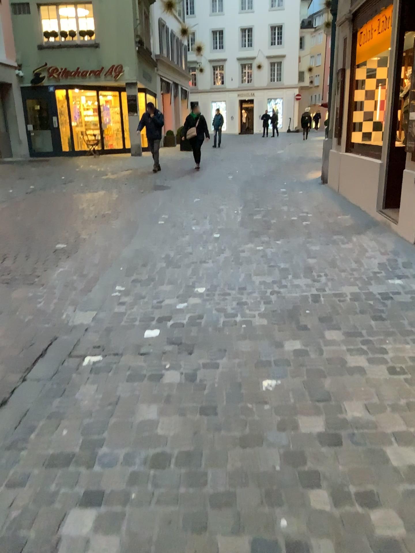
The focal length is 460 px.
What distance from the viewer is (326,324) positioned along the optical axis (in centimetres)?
290

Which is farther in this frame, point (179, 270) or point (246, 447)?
point (179, 270)

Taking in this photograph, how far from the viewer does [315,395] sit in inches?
84.8

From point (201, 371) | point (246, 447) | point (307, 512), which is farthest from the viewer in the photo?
point (201, 371)

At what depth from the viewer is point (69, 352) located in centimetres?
275

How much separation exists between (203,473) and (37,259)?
341 cm

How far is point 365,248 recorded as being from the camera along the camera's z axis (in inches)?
175

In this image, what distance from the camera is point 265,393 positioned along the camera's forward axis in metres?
2.20

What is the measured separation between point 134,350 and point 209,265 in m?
1.63

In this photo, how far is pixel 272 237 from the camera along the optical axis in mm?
4961

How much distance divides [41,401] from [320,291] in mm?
2098

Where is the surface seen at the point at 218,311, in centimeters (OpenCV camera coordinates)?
(8, 29, 325)

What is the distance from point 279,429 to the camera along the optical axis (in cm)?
194

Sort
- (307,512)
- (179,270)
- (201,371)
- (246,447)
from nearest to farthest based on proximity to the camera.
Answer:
(307,512) → (246,447) → (201,371) → (179,270)

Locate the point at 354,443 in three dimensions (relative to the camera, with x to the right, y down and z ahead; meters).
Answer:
(0.59, 0.69, 1.82)

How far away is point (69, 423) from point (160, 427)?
426mm

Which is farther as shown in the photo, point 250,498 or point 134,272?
point 134,272

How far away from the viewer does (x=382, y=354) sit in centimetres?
247

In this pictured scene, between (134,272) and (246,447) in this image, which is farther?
(134,272)

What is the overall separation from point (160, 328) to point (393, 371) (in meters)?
1.45

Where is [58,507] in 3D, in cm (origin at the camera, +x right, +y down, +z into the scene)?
(-52, 83, 161)

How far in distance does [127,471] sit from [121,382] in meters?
0.67

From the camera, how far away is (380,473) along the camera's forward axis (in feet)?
5.48
